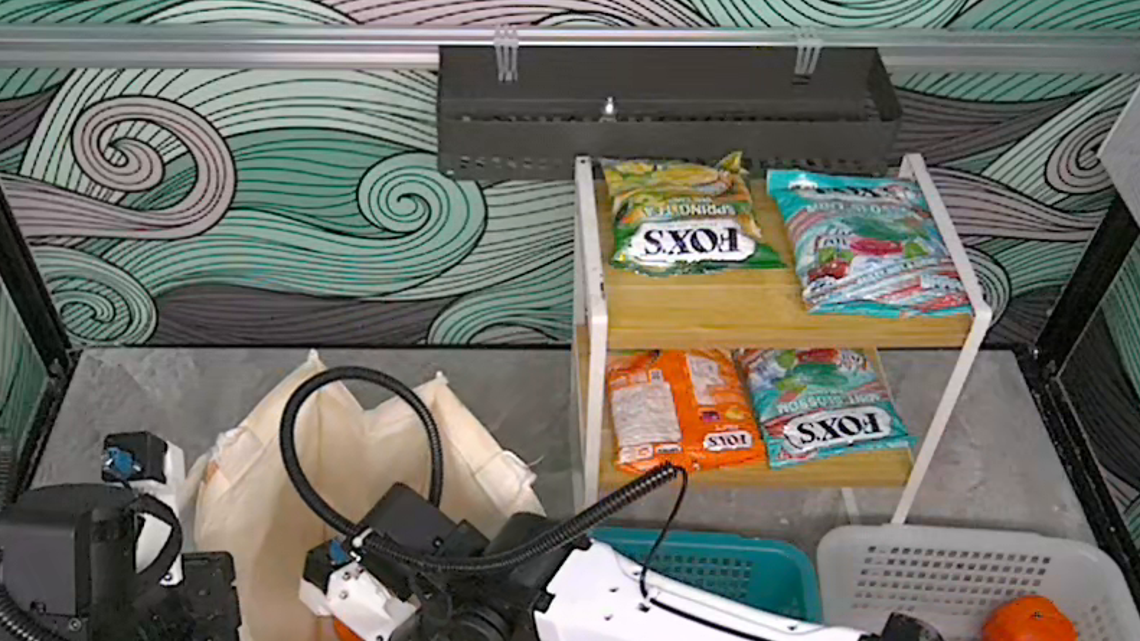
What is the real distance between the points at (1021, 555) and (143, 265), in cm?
95.9
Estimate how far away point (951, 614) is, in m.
0.98
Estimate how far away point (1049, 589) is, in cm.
95.6
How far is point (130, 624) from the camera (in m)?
0.58
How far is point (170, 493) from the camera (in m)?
0.64
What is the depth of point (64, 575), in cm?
51.0
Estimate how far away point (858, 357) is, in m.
0.97
